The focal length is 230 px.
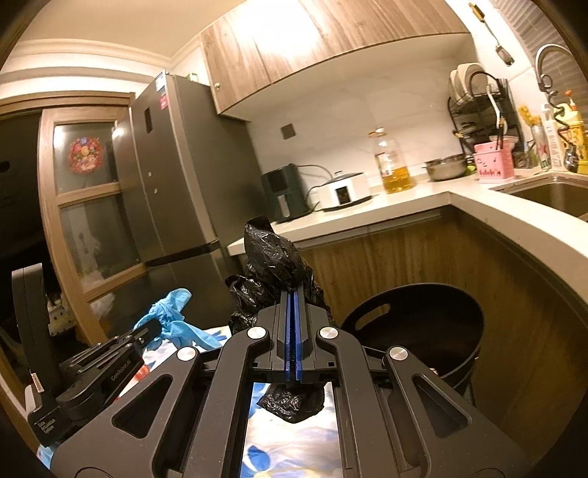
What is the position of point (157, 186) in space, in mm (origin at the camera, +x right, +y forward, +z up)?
(-683, 975, 241)

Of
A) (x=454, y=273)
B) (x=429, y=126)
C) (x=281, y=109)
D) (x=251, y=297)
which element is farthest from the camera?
(x=281, y=109)

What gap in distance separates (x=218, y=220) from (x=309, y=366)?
1031mm

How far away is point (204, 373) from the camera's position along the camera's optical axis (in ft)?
0.214

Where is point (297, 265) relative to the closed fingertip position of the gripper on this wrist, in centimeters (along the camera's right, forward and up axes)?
(0.2, -0.6, 1.9)

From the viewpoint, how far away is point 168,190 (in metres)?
0.947

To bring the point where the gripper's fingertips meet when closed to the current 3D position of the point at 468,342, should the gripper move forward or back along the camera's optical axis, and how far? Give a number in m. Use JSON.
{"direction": "forward", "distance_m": 0.112}

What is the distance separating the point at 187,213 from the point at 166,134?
1.328 feet

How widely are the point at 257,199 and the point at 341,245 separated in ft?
2.326

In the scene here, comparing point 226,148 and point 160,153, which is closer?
point 160,153

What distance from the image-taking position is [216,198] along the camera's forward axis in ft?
3.428

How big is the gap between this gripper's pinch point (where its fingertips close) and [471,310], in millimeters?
302

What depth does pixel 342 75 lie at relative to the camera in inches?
40.78

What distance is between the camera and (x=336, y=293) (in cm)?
91.9

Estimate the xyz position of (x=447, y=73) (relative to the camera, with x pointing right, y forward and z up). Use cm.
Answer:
(96.6, 84.8, 99.4)

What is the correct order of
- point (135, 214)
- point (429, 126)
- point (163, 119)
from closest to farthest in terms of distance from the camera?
1. point (163, 119)
2. point (429, 126)
3. point (135, 214)

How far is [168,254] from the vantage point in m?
1.075

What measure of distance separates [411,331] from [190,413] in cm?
43.3

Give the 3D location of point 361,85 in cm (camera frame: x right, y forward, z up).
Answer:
(43.2, 110.3, 91.0)

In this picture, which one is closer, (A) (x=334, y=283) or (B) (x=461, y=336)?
(B) (x=461, y=336)

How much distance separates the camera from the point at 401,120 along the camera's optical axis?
1083mm

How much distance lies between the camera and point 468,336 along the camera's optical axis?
9.54 inches

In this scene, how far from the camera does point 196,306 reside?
110.2 centimetres

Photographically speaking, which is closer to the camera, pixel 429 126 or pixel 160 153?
pixel 160 153

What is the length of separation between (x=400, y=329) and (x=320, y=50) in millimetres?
1181

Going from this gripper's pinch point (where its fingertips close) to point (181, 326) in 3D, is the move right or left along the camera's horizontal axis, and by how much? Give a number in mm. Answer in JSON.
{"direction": "left", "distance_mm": 110}

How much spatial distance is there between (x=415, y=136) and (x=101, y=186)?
6.578ft
